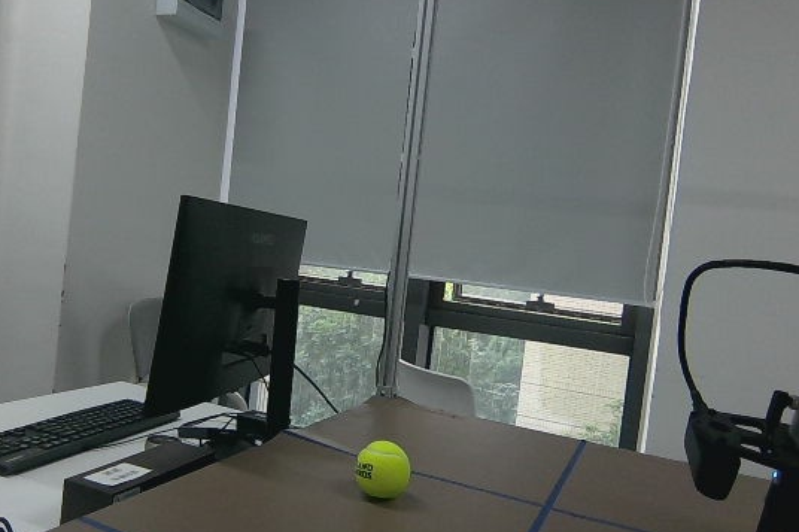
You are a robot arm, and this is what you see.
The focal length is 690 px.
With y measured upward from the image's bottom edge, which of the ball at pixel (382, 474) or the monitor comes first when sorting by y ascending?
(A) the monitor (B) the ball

B

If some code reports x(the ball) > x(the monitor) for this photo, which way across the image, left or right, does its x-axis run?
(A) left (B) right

B

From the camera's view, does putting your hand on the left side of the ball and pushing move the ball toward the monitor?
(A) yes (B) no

B

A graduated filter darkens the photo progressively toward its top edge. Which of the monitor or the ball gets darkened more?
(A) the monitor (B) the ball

A

